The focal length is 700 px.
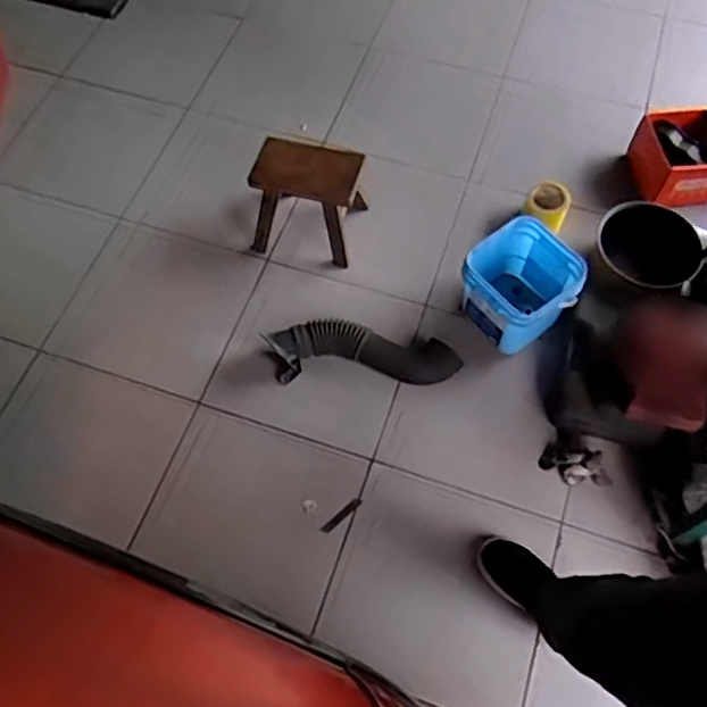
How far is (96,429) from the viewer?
4.606 ft

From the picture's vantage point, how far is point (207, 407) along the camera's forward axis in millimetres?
1502

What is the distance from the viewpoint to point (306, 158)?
1521mm

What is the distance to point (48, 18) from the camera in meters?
2.009

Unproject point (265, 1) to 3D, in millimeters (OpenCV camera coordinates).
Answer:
(-261, -1042, 2063)

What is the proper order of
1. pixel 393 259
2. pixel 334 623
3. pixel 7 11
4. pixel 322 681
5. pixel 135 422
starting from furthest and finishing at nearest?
pixel 7 11, pixel 393 259, pixel 135 422, pixel 334 623, pixel 322 681

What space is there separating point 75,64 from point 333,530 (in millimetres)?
1614

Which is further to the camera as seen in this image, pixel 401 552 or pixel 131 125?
pixel 131 125

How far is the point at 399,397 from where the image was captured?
4.931 feet

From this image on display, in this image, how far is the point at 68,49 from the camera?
2056 millimetres

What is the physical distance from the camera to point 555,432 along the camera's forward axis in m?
1.464

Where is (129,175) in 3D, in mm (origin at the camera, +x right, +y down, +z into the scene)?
(-681, -540, 2113)

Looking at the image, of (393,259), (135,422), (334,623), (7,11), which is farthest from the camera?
(7,11)

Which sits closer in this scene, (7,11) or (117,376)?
(117,376)

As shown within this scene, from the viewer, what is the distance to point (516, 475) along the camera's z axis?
1452 mm

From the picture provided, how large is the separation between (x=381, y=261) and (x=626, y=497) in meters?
0.769

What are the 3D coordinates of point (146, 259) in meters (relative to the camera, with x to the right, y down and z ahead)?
(-0.482, -0.218, 1.618)

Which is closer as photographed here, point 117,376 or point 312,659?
point 312,659

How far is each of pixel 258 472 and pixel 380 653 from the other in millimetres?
418

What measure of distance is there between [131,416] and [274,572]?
1.452 ft

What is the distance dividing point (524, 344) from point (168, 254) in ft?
2.761

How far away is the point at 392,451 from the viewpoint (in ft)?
4.802

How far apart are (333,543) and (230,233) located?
76.8 cm
